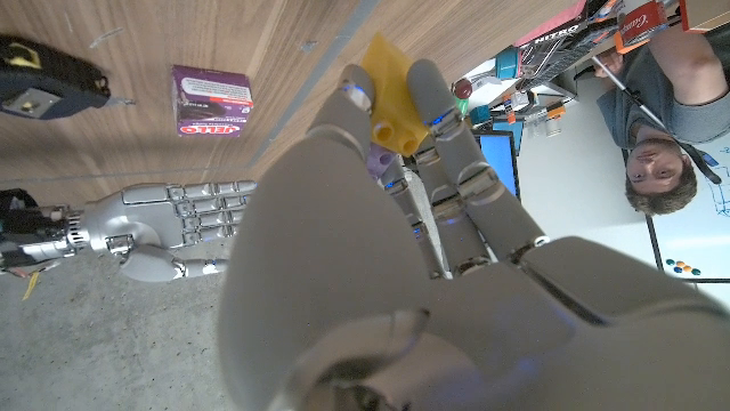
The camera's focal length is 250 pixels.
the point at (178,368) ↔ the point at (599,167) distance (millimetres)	2293
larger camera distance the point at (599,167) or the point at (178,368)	point at (599,167)
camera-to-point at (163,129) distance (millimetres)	367
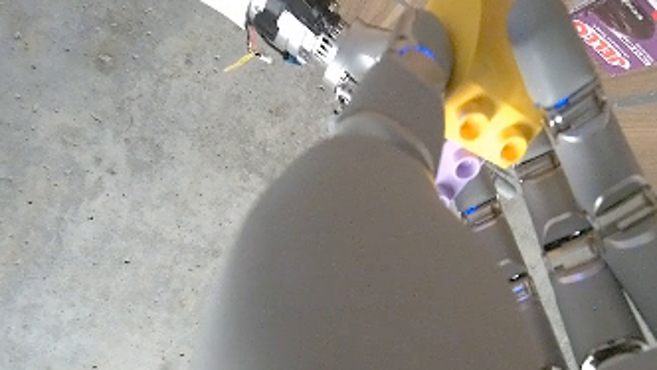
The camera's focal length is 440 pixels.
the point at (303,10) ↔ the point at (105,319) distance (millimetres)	689
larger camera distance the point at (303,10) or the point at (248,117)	point at (248,117)
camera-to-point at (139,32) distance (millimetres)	829
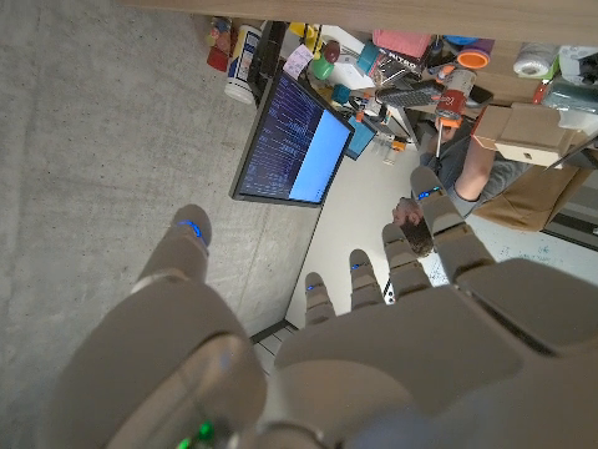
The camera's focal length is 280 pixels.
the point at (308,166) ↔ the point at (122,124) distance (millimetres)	665
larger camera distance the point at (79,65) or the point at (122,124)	point at (122,124)
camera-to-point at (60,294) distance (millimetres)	953
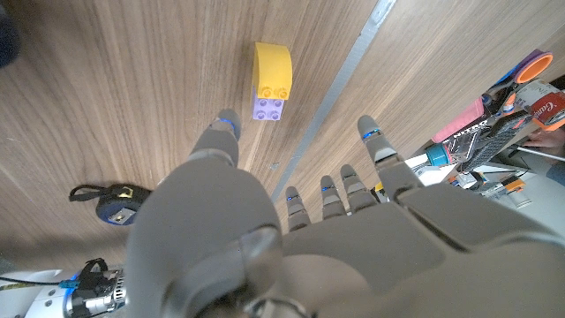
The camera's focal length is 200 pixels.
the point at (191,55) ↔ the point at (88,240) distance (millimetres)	427
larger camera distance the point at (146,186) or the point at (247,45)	point at (146,186)
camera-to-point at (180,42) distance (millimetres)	175
